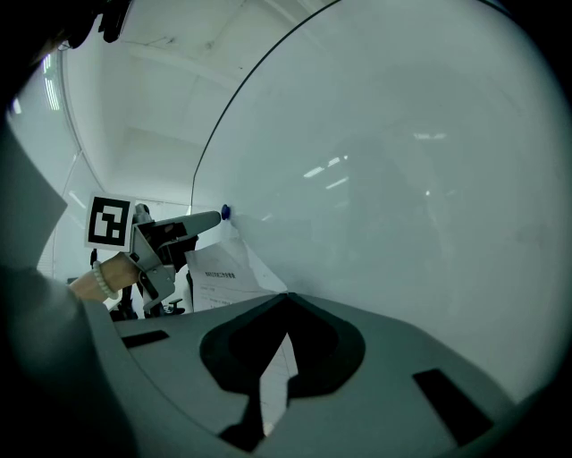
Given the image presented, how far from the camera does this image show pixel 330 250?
0.321 feet

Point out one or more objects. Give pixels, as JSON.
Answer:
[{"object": "sheet", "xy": [214, 268]}]

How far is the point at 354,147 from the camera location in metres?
0.086

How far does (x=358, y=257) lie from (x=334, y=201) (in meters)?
0.044

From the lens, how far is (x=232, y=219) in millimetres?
227

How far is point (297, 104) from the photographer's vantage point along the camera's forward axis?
13.2cm

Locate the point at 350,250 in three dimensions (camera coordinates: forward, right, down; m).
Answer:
(0.087, 0.044, 0.015)

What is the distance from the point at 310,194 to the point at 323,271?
65 mm

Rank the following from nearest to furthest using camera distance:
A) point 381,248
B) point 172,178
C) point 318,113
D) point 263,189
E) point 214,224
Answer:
point 381,248, point 318,113, point 263,189, point 214,224, point 172,178

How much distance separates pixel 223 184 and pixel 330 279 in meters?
0.290

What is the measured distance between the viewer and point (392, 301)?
0.210 feet

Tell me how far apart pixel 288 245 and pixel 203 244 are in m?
0.383

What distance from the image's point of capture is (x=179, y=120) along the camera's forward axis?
1.131 meters

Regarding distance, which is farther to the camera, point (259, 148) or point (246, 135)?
point (246, 135)

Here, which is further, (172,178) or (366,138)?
(172,178)

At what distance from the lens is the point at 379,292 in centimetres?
7.0

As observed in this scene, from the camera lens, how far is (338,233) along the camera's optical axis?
0.094m

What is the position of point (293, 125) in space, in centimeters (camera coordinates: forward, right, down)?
(13.4, 0.7, -11.8)
